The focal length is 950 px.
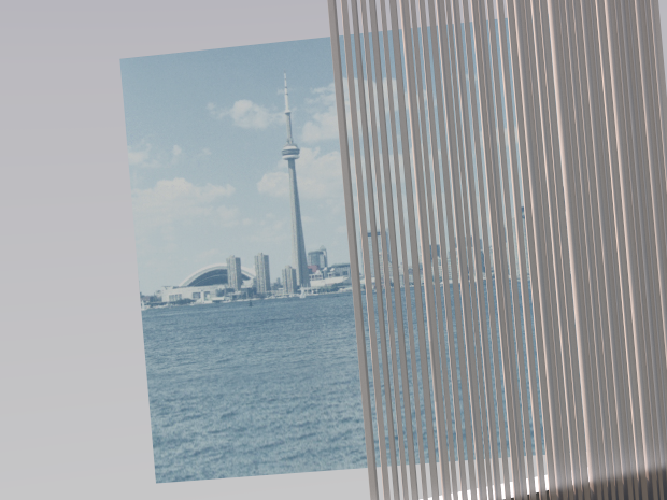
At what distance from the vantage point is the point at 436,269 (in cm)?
253

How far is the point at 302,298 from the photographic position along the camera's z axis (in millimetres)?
32567

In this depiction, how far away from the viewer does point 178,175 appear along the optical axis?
3329 cm

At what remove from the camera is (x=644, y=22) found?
2873 millimetres

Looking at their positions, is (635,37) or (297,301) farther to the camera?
(297,301)

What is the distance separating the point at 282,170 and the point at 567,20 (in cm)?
3021

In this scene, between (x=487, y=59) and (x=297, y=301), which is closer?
(x=487, y=59)

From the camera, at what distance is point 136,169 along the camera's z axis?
3349cm

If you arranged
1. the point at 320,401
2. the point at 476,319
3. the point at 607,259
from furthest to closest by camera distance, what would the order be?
the point at 320,401 → the point at 607,259 → the point at 476,319

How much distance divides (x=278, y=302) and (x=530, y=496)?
99.1ft

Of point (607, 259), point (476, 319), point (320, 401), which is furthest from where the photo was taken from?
point (320, 401)

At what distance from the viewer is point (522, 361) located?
8.57 ft

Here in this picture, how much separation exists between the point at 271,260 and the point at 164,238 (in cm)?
382

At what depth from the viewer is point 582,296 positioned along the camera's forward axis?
2.70 meters

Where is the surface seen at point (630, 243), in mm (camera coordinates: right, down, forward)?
(885, -20, 2797)

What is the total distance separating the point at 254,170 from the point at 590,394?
30.6 meters

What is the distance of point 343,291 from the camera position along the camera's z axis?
3240 centimetres

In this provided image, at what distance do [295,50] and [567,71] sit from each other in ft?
101

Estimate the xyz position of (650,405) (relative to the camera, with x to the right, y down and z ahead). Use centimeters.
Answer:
(95, 47, 281)

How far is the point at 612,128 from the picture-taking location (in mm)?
2798

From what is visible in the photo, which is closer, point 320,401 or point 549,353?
point 549,353

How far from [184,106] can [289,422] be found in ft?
37.4

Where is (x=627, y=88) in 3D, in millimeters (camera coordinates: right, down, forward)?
(879, -482, 2827)
